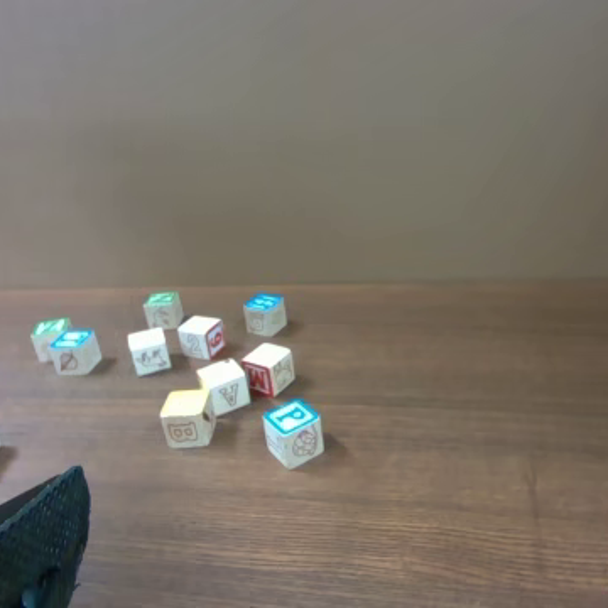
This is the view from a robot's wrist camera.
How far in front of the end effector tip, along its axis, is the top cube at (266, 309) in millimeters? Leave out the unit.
405
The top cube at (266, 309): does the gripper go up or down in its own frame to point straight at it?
down
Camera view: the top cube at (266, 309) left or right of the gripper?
left
